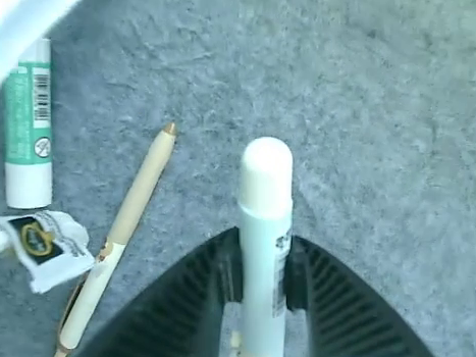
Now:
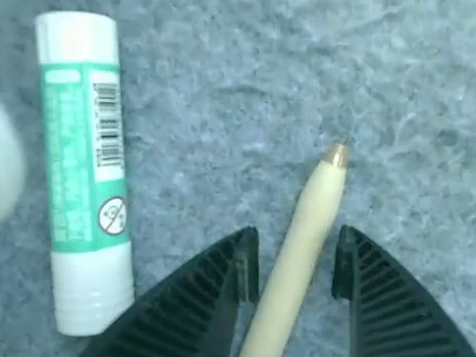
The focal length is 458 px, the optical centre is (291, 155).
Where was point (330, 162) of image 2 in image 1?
[167, 131]
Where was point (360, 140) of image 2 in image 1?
[186, 121]
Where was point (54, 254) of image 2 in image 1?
[7, 164]
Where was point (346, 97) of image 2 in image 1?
[180, 97]
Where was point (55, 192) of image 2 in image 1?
[10, 132]
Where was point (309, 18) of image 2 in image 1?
[162, 51]
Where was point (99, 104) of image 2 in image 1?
[37, 86]
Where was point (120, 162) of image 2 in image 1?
[48, 118]
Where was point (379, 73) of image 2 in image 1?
[200, 87]
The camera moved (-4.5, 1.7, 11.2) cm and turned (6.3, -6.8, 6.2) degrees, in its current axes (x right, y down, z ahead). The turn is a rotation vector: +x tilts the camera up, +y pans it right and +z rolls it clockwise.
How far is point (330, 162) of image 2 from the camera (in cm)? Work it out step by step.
Match in image 1: (167, 131)
Lens distortion: small
Without the rotation = (167, 131) rotated by (-6.3, 6.8, -6.2) degrees = (224, 192)
Parallax in x = 224 - 330 = -106 px
Pixels from centre = 224 - 291 = -67 px
Depth = (focal length · move right - pixels from centre · move ahead) / parallax = (458 · (-4.5) - (-67) · 11.2) / (-106) = (-2061 - (-750.4)) / (-106) = -1310.6 / (-106) = 12.4 cm
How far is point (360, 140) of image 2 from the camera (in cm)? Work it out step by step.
Match in image 1: (186, 121)
Lens distortion: small
Without the rotation = (186, 121) rotated by (-6.3, 6.8, -6.2) degrees = (242, 180)
Parallax in x = 242 - 360 = -118 px
Pixels from centre = 242 - 291 = -49 px
Depth = (focal length · move right - pixels from centre · move ahead) / parallax = (458 · (-4.5) - (-49) · 11.2) / (-118) = (-2061 - (-548.8)) / (-118) = -1512.2 / (-118) = 12.8 cm
